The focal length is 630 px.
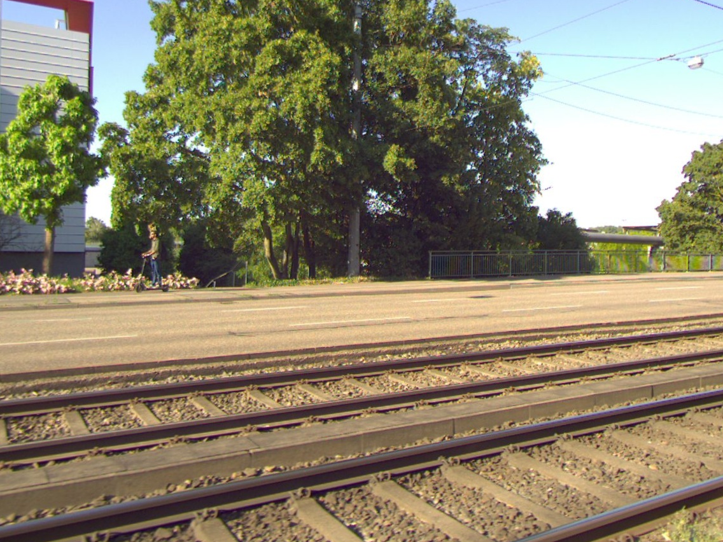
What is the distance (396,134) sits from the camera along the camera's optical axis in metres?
24.3

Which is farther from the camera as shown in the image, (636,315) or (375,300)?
(375,300)

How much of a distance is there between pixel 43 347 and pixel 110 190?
1642 cm

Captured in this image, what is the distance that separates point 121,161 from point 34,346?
1680cm

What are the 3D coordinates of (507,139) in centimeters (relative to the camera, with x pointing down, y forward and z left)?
(-714, 3557, -821)

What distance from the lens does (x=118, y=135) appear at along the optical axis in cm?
2497

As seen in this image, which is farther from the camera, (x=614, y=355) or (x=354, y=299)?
(x=354, y=299)

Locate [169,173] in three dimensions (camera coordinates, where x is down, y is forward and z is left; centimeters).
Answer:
(-343, 2260, 709)

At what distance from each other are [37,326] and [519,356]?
333 inches

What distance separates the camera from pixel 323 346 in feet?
29.9

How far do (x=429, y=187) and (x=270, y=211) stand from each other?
8.17m

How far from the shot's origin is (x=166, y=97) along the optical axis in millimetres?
25624

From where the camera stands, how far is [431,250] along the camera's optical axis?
95.4 ft

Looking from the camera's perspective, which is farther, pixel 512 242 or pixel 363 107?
pixel 512 242

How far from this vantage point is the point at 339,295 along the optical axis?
18.3 m

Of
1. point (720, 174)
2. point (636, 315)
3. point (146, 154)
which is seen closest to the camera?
point (636, 315)

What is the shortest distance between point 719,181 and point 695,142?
3.86m

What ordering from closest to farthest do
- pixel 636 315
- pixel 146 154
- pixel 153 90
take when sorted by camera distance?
pixel 636 315 < pixel 146 154 < pixel 153 90

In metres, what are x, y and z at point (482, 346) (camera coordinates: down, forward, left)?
(1.07, 9.52, -1.80)

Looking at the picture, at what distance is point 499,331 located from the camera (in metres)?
10.9

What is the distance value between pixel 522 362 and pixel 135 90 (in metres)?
20.8

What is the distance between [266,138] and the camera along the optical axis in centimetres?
2076

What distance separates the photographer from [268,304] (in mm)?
15648
